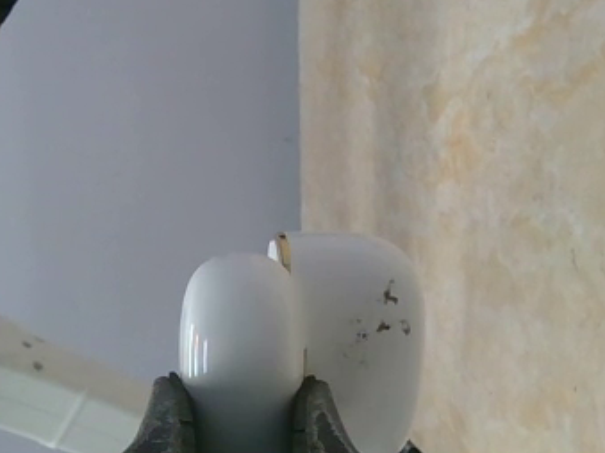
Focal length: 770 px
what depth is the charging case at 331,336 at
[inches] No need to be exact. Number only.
6

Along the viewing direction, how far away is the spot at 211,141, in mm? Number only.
844

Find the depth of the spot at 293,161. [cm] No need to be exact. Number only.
87

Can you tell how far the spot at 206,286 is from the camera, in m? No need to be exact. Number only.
0.13

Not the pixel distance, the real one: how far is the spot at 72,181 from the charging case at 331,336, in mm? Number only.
712

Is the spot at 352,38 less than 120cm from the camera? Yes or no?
Yes.

